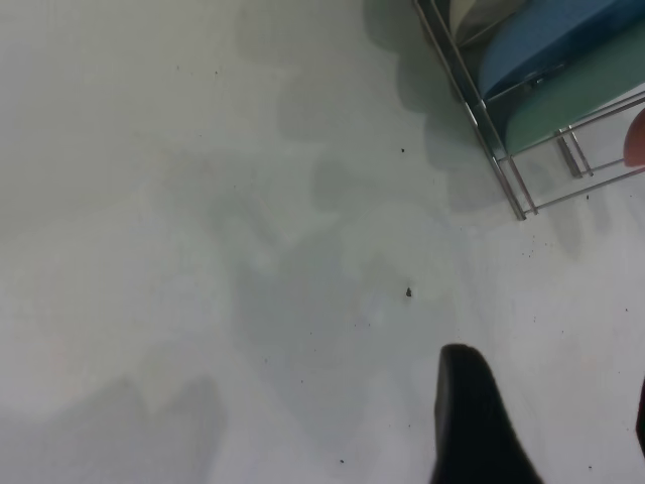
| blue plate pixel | <543, 39> |
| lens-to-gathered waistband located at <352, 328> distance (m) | not found |
